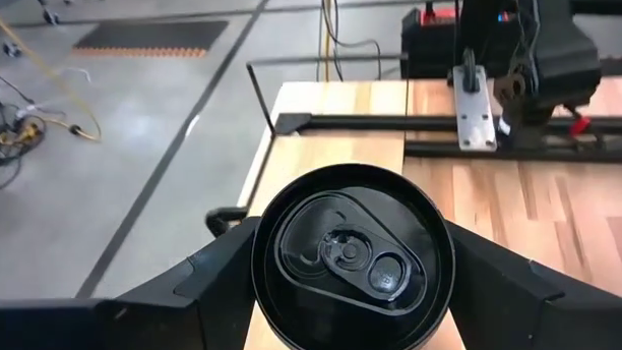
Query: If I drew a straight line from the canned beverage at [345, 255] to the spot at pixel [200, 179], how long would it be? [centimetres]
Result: 175.6 cm
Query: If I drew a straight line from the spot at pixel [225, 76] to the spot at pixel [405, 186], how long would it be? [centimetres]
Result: 237.3 cm
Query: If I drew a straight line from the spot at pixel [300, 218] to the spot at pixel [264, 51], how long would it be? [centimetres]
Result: 248.8 cm
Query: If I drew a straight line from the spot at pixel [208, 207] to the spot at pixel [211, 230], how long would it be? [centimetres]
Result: 118.9 cm
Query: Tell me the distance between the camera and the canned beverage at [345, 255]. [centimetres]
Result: 8.7 cm
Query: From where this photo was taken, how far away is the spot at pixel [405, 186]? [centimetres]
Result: 9.4 cm
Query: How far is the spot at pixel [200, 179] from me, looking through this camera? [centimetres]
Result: 174.2 cm
